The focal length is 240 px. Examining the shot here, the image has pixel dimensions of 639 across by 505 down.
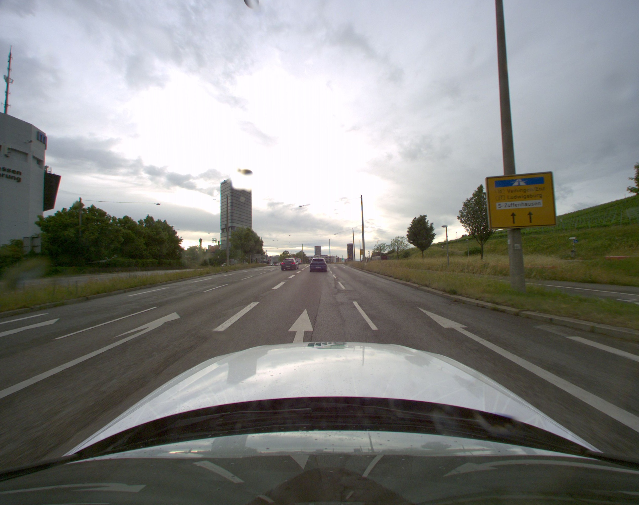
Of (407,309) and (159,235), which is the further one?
(159,235)

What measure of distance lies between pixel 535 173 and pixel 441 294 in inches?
197

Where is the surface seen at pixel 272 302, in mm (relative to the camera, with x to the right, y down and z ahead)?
(-1602, 1586, 7474)

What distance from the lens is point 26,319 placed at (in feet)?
21.9

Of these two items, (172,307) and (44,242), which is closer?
(172,307)

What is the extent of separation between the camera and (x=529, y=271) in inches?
494

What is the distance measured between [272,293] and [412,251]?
75966mm

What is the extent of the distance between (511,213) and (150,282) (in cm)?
1913

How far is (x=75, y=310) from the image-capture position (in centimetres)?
767

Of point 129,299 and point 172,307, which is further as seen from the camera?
point 129,299

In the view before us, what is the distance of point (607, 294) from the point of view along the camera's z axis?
715 cm

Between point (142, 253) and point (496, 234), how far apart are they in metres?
90.9

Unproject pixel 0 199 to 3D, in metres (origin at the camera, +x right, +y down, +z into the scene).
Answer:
(-10.93, -1.73, 8.08)

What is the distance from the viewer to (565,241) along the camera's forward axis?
117ft

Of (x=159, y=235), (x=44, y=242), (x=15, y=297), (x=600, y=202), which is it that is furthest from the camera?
(x=159, y=235)

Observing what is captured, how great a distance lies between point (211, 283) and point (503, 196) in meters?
14.8

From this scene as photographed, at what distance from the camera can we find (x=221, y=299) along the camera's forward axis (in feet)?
27.9

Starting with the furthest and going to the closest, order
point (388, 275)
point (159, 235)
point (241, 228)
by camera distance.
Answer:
point (159, 235), point (241, 228), point (388, 275)

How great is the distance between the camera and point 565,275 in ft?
36.9

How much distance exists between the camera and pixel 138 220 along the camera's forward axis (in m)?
56.3

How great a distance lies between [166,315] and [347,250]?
171 ft

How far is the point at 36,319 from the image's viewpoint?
6.56m

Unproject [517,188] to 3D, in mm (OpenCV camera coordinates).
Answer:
(6510, -2090, 8031)
